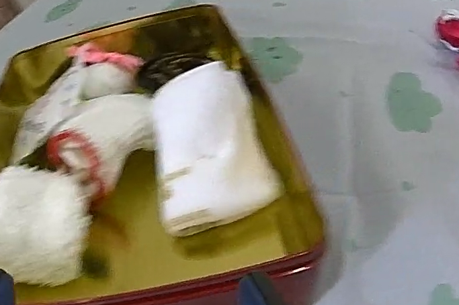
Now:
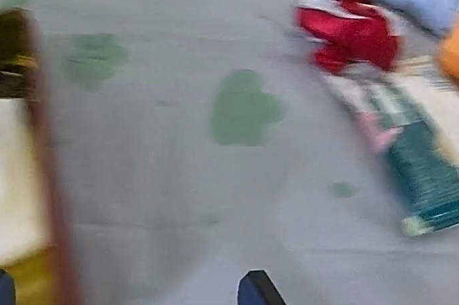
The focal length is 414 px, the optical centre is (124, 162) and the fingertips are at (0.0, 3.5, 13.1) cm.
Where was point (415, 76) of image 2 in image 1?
out of view
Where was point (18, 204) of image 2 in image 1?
[248, 162]
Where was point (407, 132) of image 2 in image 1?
out of view
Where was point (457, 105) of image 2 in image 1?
out of view
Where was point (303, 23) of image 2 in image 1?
[445, 34]
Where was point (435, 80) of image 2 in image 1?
out of view
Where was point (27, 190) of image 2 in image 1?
[256, 149]
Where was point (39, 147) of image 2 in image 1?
[267, 112]
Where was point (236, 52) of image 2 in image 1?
[394, 58]
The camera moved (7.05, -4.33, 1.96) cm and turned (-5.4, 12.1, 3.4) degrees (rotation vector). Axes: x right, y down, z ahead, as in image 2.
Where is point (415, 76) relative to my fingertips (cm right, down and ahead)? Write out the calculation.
In image 1: out of view, so can't triangulate
Estimated depth ≈ 21.6 cm
Right of the camera ≈ 19.0 cm
Down from the camera ≈ -5.7 cm
Offset = (right, down, depth) - fingertips = (19.0, -5.7, 21.6) - (0.0, 3.5, 13.1) = (19.0, -9.2, 8.5) cm
Between the fingers? no
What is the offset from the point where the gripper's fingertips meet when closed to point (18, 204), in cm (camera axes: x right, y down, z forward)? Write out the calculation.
In image 1: (248, 162)
Lens distortion: small
Corrected for the turn = (248, 162) rotated by (5.4, -12.1, -3.4) degrees = (156, 119)
Parallax in x = 156 - 18 = 138 px
Pixels from centre = 156 - 124 = 32 px
Depth = (focal length · move right - pixels from centre · move ahead) / parallax = (414 · 7.05 - 32 · 1.96) / 138 = (2918.7 - 62.72) / 138 = 2855.98 / 138 = 20.7 cm
Right of the camera = (x - centre x) · depth / focal length = (18 - 124) · 20.7 / 414 = -5.3 cm
Down from the camera = (y - centre y) · depth / focal length = (204 - 162) · 20.7 / 414 = 2.1 cm
Offset = (right, down, depth) - fingertips = (-5.3, 2.1, 20.7) - (0.0, 3.5, 13.1) = (-5.3, -1.4, 7.6) cm
Between the fingers? no
